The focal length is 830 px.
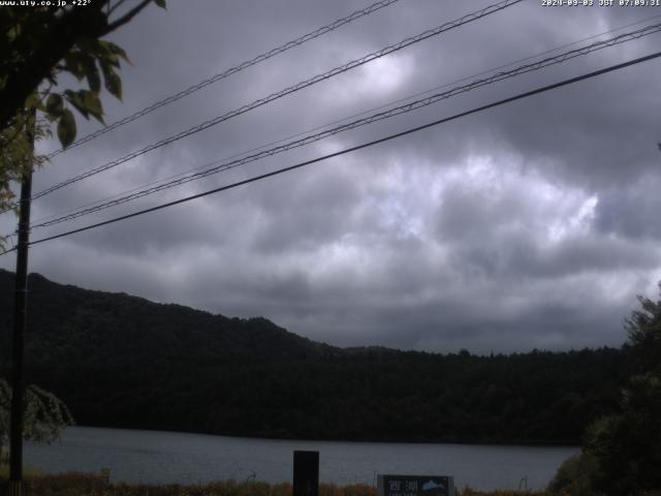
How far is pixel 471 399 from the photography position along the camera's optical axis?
49.8 metres

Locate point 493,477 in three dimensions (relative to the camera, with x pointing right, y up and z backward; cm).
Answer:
(609, -861, -3112)

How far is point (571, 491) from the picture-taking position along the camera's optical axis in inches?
802

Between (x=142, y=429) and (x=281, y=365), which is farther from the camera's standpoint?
(x=281, y=365)

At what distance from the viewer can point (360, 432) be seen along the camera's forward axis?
55.9 m

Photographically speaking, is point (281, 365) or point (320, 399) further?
point (281, 365)

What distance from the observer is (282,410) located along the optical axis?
57688 millimetres

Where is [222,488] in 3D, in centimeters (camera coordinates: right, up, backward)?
(-276, -613, -2122)

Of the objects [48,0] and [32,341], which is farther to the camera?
[32,341]

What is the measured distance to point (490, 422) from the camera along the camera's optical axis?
4931 centimetres

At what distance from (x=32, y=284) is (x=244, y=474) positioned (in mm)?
33661

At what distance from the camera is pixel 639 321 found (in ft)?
63.7

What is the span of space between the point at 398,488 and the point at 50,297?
51126mm

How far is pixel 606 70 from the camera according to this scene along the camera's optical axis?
10.4m

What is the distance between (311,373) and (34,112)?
2233 inches

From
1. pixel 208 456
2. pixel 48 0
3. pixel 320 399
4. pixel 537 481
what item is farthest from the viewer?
pixel 320 399

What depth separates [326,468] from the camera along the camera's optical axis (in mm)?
33156

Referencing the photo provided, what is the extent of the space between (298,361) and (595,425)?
52.7 m

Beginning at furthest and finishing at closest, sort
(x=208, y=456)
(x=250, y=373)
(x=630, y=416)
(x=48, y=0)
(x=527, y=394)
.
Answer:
(x=250, y=373) → (x=527, y=394) → (x=208, y=456) → (x=630, y=416) → (x=48, y=0)

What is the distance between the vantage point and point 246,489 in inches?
836

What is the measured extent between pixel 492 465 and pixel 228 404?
30051 millimetres

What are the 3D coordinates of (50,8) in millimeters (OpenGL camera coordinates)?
(-1531, 1305, -4535)

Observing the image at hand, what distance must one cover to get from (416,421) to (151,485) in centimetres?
3133
